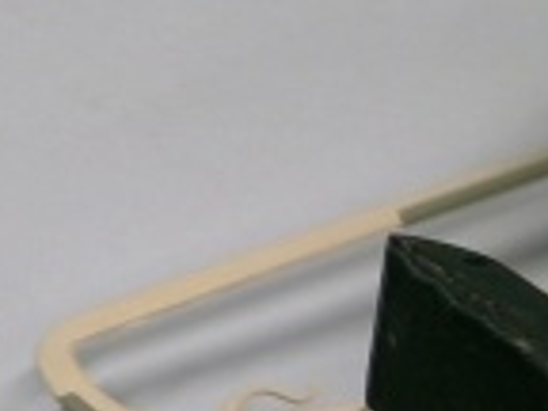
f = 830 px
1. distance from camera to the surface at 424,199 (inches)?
It's roughly 13.6 inches from the lens.
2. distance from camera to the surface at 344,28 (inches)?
It's roughly 18.4 inches from the lens.
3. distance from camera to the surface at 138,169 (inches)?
It's roughly 14.7 inches from the lens.
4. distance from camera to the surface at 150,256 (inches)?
It's roughly 13.1 inches from the lens.
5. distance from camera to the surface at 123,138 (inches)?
It's roughly 15.3 inches from the lens.
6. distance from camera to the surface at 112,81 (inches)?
It's roughly 16.6 inches from the lens.
